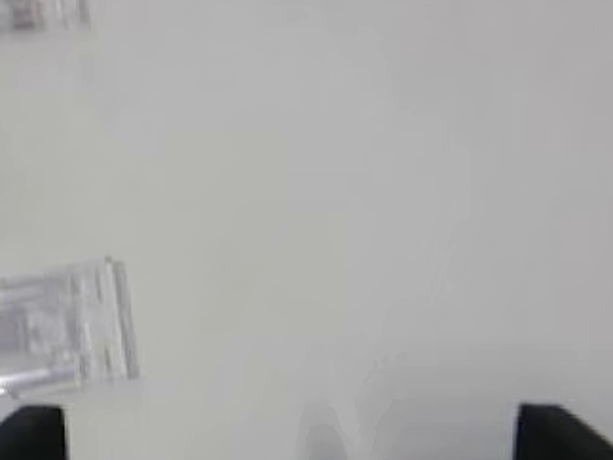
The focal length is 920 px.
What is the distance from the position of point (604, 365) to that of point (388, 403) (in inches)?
2.83

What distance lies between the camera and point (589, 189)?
1.046 ft

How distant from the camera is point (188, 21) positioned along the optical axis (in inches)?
12.99

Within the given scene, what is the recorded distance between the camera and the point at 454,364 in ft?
0.98

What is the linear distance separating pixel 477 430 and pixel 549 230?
0.07 meters

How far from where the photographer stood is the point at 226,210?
1.022 feet

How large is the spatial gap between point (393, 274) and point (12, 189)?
0.13 m

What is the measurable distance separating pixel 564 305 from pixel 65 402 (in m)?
0.17

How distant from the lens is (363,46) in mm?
330

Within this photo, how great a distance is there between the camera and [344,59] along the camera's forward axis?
329 mm

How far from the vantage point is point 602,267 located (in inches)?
12.25

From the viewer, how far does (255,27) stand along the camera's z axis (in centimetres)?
33.1

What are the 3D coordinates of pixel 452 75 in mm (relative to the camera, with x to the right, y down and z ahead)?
(51, -54, 329)

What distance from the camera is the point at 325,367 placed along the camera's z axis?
0.30m

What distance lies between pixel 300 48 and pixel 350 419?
130 mm

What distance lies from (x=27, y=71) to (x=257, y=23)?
0.267ft

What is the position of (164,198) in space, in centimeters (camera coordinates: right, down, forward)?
(-4.8, -1.0, 31.1)

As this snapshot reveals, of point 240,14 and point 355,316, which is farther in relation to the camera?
point 240,14

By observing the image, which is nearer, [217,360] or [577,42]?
[217,360]

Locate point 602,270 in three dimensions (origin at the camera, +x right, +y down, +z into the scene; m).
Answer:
(0.099, 0.014, 0.311)
